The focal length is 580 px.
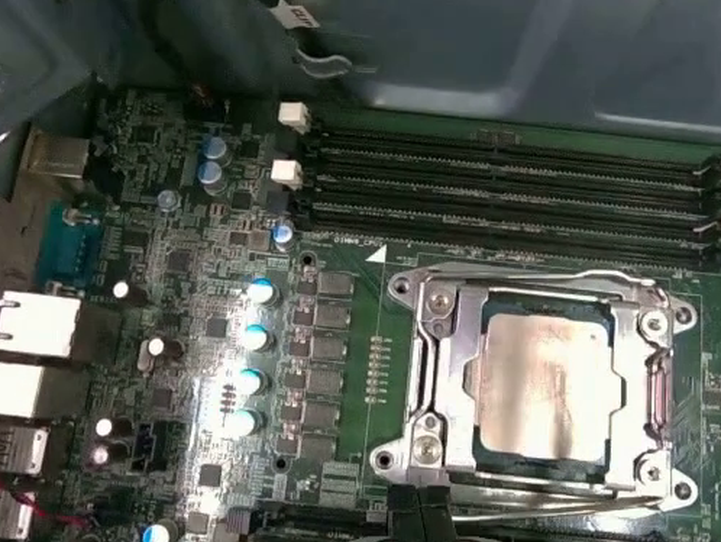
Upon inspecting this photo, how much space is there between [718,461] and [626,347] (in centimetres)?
4.7

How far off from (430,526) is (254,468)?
7.1 centimetres

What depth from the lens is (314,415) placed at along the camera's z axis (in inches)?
7.08

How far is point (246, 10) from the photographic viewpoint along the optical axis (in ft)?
0.54

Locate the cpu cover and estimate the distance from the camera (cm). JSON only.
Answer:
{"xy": [647, 370], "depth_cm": 17.6}

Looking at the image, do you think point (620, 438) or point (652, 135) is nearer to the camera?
point (620, 438)

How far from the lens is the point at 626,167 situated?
19.5 centimetres

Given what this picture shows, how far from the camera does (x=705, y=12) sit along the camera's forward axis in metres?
0.14

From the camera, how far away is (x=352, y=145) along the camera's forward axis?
0.20 meters

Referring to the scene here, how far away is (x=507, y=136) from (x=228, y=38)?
0.10 m

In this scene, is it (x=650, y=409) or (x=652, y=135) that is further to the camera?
(x=652, y=135)

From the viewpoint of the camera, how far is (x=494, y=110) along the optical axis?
0.20 m

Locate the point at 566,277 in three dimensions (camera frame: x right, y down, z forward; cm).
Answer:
(6.8, 0.2, 18.8)

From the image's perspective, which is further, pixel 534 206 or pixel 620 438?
pixel 534 206

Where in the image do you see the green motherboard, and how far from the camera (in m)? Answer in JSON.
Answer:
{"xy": [343, 415], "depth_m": 0.181}

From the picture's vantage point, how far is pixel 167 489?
6.98 inches

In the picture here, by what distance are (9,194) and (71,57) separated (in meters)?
0.05

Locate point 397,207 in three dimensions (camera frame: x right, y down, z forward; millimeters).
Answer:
(13, -21, 194)

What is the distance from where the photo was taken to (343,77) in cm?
19.6
